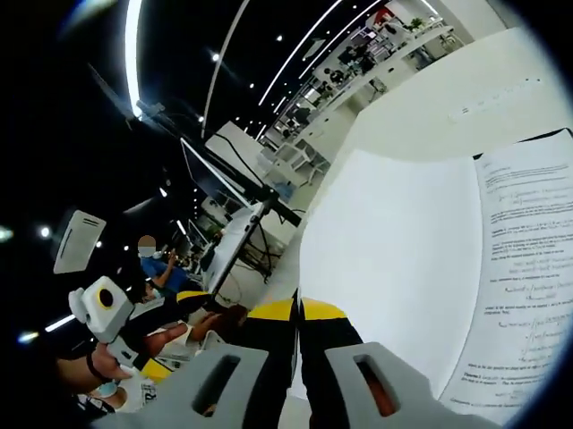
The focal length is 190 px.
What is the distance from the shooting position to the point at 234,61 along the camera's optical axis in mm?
2698

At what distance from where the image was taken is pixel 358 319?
0.596 ft

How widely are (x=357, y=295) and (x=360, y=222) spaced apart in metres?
0.133

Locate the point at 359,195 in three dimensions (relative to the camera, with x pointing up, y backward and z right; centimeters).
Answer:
(4.7, -36.2, 13.1)

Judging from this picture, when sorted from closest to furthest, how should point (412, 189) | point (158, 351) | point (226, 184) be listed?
point (158, 351)
point (412, 189)
point (226, 184)

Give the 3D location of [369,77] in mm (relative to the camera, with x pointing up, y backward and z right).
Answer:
(1815, -1783, 966)

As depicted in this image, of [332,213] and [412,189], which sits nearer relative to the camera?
[412,189]

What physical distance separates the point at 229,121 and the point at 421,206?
541.4 centimetres

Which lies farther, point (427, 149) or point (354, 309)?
point (427, 149)

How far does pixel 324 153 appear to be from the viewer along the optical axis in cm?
272.0

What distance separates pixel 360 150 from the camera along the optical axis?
0.510m

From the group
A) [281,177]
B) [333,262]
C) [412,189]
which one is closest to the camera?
[412,189]

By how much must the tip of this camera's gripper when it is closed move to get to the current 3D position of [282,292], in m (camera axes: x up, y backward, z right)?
(-0.088, -0.236, -0.027)

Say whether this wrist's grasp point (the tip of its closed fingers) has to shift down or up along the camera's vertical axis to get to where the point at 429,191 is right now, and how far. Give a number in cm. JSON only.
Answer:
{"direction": "up", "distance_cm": 9.8}

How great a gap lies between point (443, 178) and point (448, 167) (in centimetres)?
2.3

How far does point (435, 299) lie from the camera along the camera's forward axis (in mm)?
120

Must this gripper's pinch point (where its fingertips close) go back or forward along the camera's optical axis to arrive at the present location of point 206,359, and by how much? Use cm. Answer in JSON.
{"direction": "back", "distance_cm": 7.8}

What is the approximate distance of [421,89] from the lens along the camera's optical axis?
394 millimetres

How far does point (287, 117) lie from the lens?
489.7 cm

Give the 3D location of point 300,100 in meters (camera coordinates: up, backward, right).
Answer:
(3.476, -4.793, 0.191)

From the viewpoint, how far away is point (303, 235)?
0.469 m

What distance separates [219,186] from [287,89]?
5.707 meters

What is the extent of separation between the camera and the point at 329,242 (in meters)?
0.344

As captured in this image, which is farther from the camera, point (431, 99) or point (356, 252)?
point (431, 99)

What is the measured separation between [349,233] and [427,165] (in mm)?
175

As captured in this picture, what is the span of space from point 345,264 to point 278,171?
3449 mm

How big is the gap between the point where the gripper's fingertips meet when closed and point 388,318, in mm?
100
